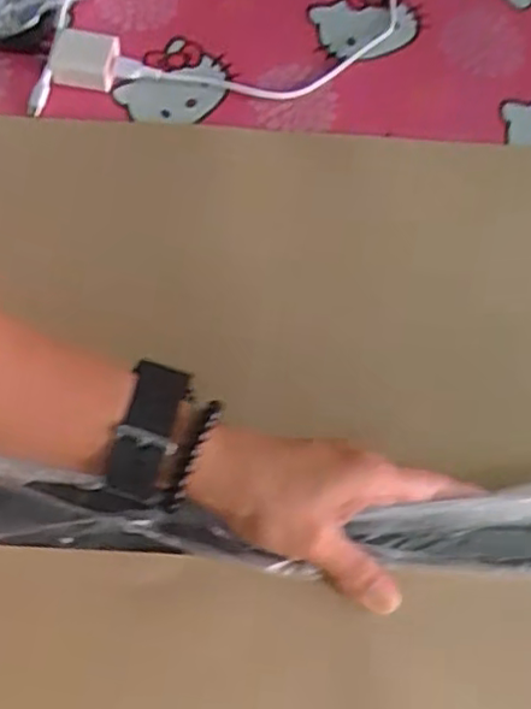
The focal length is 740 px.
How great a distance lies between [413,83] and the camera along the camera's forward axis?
0.566m

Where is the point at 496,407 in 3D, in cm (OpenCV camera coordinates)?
(15.4, 3.8, 51.1)

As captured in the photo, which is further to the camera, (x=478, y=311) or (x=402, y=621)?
(x=478, y=311)

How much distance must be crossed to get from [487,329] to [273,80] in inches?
9.68

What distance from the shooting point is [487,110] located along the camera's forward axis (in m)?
0.560

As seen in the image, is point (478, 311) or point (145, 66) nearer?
point (478, 311)

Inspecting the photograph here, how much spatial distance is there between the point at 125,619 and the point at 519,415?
11.87 inches

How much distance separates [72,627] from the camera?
0.343 metres

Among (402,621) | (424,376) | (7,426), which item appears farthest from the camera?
(424,376)

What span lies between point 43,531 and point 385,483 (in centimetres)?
16.1

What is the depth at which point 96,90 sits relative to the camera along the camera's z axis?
53.2cm

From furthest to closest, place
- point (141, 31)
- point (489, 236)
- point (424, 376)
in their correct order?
point (141, 31), point (424, 376), point (489, 236)

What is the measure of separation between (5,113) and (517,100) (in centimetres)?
36.5

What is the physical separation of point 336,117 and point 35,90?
211mm

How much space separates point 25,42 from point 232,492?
0.392m

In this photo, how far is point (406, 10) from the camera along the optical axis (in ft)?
1.966

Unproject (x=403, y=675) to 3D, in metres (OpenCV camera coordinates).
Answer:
(0.065, 0.152, 0.340)

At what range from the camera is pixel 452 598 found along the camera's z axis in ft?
1.137

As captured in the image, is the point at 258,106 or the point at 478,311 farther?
the point at 258,106

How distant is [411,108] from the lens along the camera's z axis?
0.552 m

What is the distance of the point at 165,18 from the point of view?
0.578m

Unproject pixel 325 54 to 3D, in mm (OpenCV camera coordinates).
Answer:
(42, -217, 573)

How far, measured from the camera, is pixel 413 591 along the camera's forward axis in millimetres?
345
